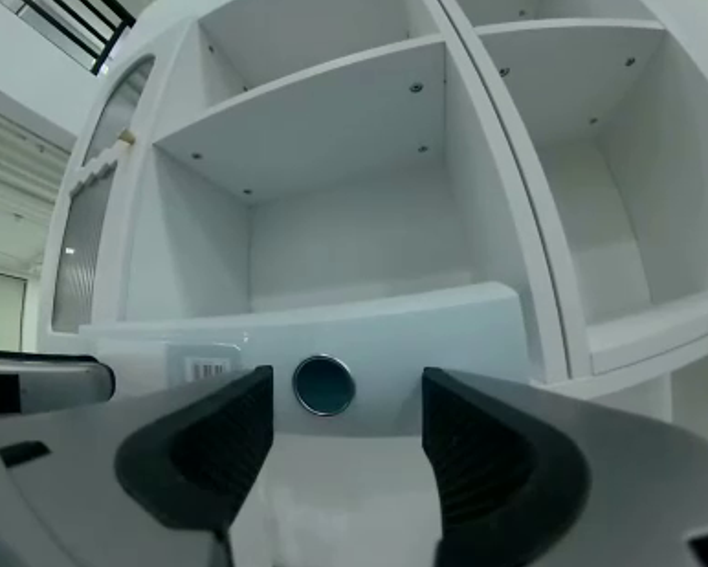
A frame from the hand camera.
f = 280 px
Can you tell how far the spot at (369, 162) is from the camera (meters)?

0.416 m

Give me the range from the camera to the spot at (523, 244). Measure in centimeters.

16.9 cm

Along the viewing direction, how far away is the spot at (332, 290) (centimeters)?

46.2 cm

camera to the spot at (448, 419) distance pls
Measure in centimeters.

8.2 cm

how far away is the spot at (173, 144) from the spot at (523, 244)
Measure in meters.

0.426 m

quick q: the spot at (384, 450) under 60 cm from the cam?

yes

